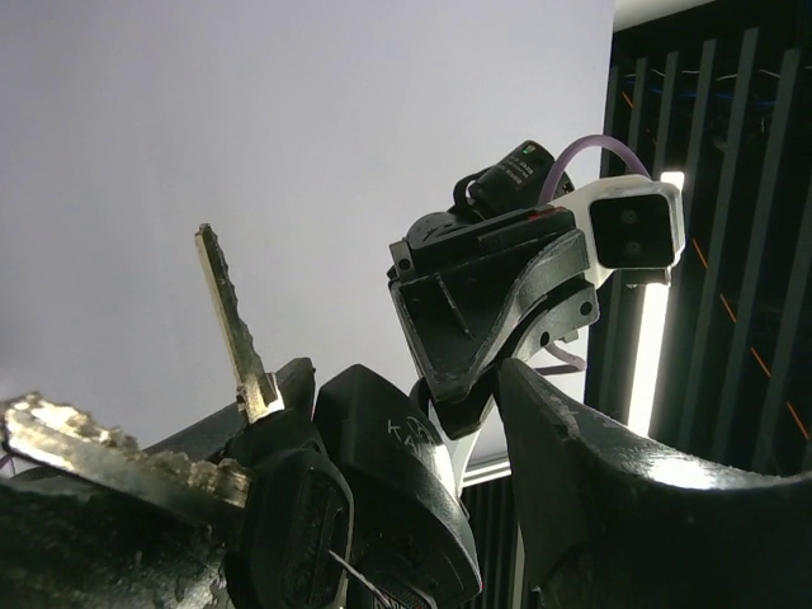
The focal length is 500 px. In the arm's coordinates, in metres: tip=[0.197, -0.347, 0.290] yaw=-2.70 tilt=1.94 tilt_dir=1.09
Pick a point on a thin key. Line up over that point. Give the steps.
Thin key: pixel (258, 392)
Where the gripper would land: (364, 375)
Gap right in the picture ≈ 0.026 m, after correcting for the viewing angle (in raw pixels, the point is left of the landing spot)
Gap up in the picture ≈ -0.013 m
Picture right, in the arm's axes = (cos(yaw), sin(yaw)) = (cos(-2.70), sin(-2.70)) = (-0.904, -0.427)
Picture up, in the arm's axes = (-sin(yaw), cos(yaw)) = (0.427, -0.904)
Move = gap right × picture right + gap up × picture up = 0.026 × (-0.904, -0.427) + (-0.013) × (0.427, -0.904) = (-0.029, 0.001) m
Goal = tip + move = (0.197, -0.347) + (-0.029, 0.001) = (0.168, -0.346) m
Distance to move = √((-0.029)² + 0.001²) = 0.029 m
Lined up before moving (within 0.02 m)? 0.029 ≥ 0.02, so no
